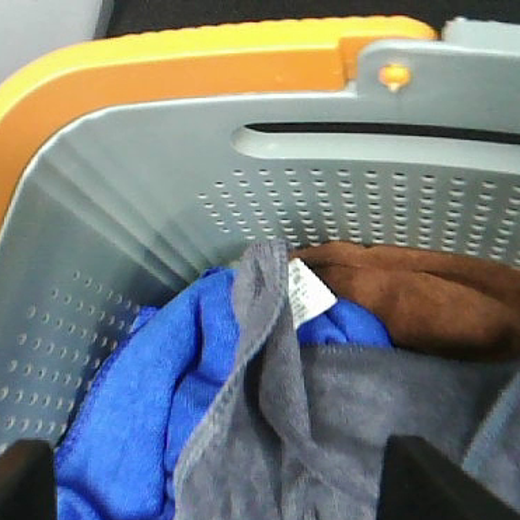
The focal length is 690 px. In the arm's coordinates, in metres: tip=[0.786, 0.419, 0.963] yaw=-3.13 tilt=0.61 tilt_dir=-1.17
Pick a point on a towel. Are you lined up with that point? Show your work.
Towel: pixel (330, 463)
Where the gripper would land, going straight down: (299, 465)
Gap right in the picture ~ 0.011 m
Gap up in the picture ~ 0.001 m
Picture right, in the arm's axes = (cos(yaw), sin(yaw)) = (cos(-3.13), sin(-3.13)) = (-1.000, -0.012)
Picture up, in the arm's axes = (-sin(yaw), cos(yaw)) = (0.012, -1.000)
Move = gap right * picture right + gap up * picture up = 0.011 * (-1.000, -0.012) + 0.001 * (0.012, -1.000) = (-0.011, -0.001) m
Target = tip + move = (0.786, 0.419) + (-0.011, -0.001) = (0.775, 0.418) m
Length of the move = sqrt((-0.011)**2 + (-0.001)**2) = 0.011 m
Lined up (within 0.02 m)? 0.011 < 0.02, so yes
